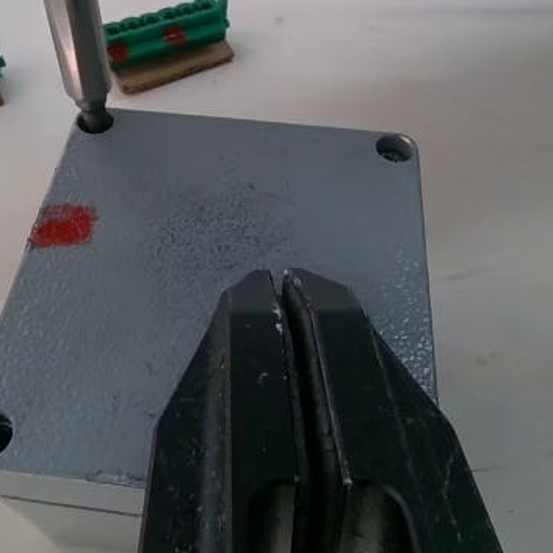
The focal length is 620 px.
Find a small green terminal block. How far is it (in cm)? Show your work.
Location: (179, 27)
Edge pixels: (163, 10), (175, 50)
Apparent size = √((175 - 163)² + (50 - 10)²) = 42 px
Real size ≈ 1.4 cm
Depth = focal length · real size / apparent size = 620 · 1.4 / 42 = 20.7 cm
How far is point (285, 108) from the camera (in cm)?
20.7
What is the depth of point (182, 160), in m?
0.120
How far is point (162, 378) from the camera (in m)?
0.093
